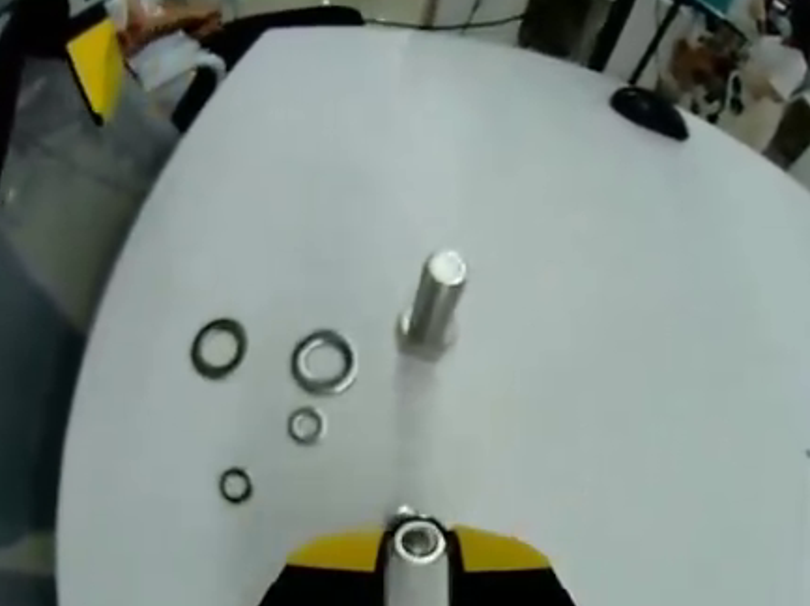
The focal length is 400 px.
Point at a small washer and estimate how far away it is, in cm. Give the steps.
Position in the image: (318, 386)
Opposite edges: (292, 361), (356, 361)
Size in pixels = 356 − 292 = 64 px
Real size ≈ 3.4 cm
Depth = focal length × real size / size in pixels = 400 × 3.4 / 64 = 21.2 cm
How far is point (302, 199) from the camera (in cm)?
24.4
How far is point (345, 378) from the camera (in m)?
0.204
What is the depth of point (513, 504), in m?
0.189
